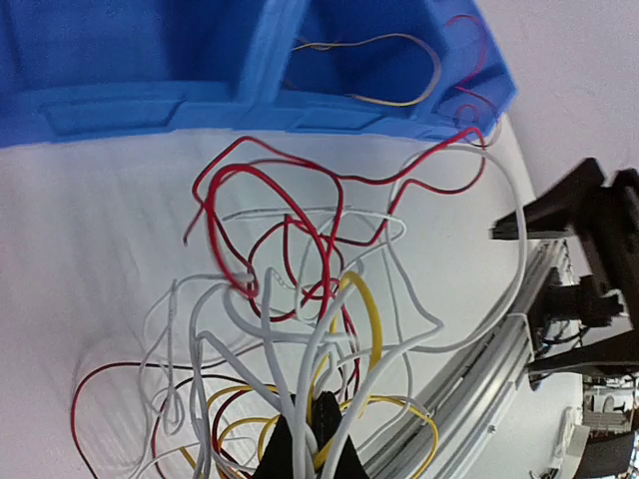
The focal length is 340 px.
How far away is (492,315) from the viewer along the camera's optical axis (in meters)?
0.400

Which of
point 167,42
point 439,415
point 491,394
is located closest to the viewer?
point 167,42

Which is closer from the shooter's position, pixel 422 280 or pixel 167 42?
pixel 167 42

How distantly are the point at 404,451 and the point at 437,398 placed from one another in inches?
2.71

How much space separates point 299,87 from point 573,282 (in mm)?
725

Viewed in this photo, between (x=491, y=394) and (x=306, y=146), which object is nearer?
(x=306, y=146)

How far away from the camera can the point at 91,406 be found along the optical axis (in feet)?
0.489

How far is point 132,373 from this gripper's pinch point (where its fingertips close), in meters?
0.130

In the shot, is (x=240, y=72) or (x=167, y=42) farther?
(x=167, y=42)

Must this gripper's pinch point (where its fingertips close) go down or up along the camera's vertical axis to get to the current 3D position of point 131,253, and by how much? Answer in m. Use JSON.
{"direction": "up", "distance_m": 0.041}

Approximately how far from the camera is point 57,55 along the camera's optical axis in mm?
161

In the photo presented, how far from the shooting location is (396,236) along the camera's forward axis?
1.020 feet

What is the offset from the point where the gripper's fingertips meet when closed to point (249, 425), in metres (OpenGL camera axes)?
(-0.040, -0.075, -0.107)

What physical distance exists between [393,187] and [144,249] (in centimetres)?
23.0

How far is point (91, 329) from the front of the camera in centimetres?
16.0

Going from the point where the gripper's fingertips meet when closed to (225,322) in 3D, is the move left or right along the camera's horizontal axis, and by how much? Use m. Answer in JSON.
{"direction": "left", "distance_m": 0.053}

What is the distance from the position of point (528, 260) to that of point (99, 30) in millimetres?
651

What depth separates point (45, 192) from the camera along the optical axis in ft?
0.510

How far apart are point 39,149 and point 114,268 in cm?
8.9

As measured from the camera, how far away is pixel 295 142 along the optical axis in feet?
0.863

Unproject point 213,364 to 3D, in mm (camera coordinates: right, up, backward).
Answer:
(-60, -81, -194)

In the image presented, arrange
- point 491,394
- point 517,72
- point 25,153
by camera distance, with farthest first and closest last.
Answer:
point 517,72 → point 491,394 → point 25,153

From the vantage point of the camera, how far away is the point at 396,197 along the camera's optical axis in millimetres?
321

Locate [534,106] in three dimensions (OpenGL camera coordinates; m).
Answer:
(0.457, 0.259, -0.553)

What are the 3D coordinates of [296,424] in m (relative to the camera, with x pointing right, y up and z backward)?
(-0.003, -0.046, -0.073)

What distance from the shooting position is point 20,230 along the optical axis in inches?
5.67

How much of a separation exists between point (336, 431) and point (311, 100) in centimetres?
18.8
